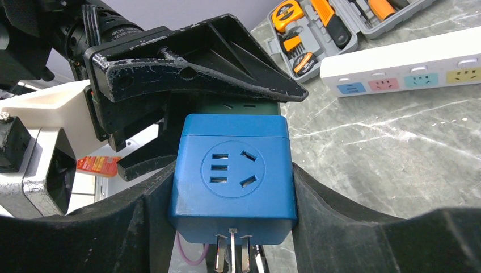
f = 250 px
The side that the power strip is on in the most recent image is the right.
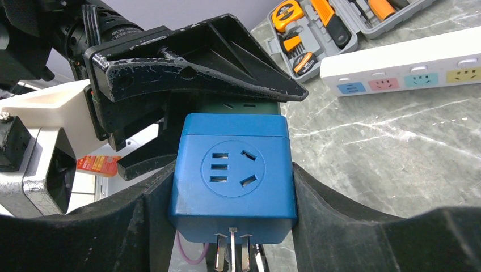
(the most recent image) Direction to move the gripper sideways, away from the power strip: left.
